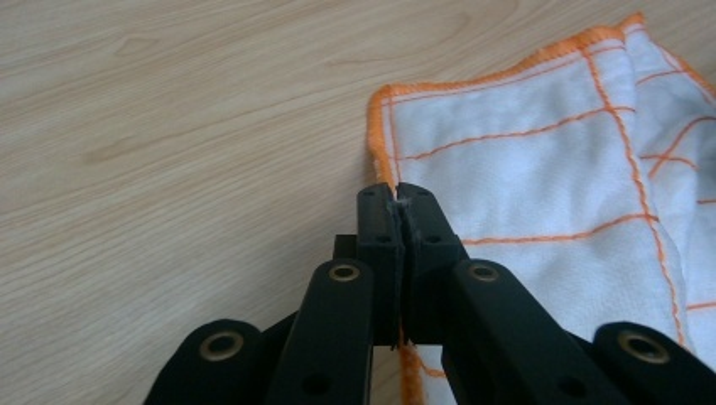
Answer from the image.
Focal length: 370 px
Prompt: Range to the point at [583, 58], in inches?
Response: ~7.9 inches

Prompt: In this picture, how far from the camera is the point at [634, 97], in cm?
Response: ~18.8 centimeters

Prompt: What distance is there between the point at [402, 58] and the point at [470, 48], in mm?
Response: ~43 millimeters

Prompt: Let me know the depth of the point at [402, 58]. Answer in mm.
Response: ~198 millimeters

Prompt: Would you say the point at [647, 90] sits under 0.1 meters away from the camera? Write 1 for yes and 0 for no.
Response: 0

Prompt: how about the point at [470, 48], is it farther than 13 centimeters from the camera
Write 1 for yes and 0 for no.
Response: 1

